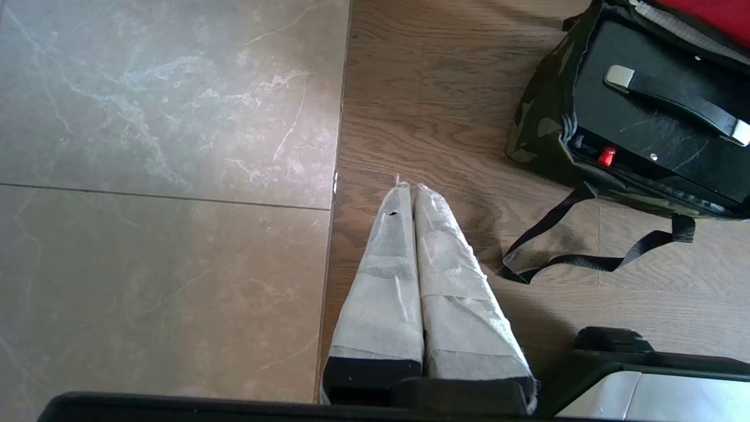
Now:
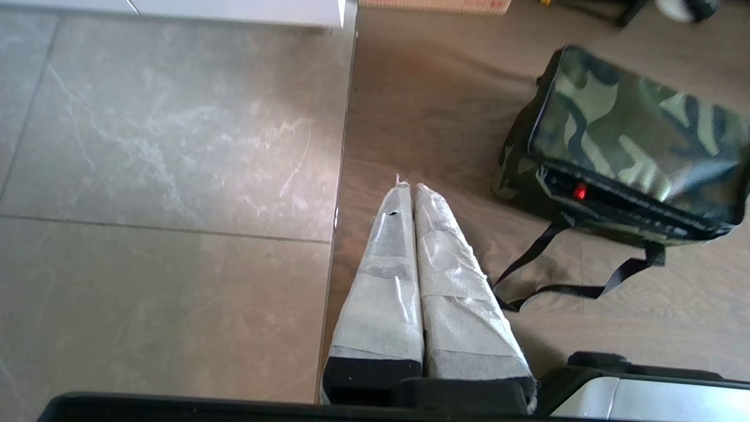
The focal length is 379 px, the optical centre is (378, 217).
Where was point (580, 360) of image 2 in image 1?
[594, 339]
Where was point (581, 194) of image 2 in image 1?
[608, 160]
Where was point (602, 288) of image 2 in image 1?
[620, 260]
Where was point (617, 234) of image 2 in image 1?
[644, 205]
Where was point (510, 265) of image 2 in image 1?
[522, 234]
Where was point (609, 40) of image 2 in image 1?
out of view
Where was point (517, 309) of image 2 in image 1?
[527, 281]
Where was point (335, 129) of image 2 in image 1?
[333, 83]
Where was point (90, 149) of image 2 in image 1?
[64, 107]
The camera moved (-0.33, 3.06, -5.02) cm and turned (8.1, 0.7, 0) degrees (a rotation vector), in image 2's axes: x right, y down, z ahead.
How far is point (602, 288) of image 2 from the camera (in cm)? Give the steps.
Same point in image 1: (620, 260)
Lens distortion: small
With the camera's turn undone = (620, 260) rotated by (-8.1, -0.7, 0) degrees = (620, 315)
Shift in y = 315 - 288 = 27 px
Pixels from centre = 315 - 217 = 98 px
Depth = (focal length × move down - pixels from centre × move ahead) / shift = (379 × 3.06 - 98 × (-5.02)) / 27 = (1159.74 - (-491.96)) / 27 = 1651.7 / 27 = 61.2 cm
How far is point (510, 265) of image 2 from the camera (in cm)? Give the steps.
Same point in image 1: (522, 234)
Lens distortion: small
With the camera's turn undone = (522, 234) rotated by (-8.1, -0.7, 0) degrees = (519, 288)
Shift in y = 288 - 265 = 23 px
Pixels from centre = 288 - 217 = 71 px
Depth = (focal length × move down - pixels from centre × move ahead) / shift = (379 × 3.06 - 71 × (-5.02)) / 23 = (1159.74 - (-356.42)) / 23 = 1516.16 / 23 = 65.9 cm
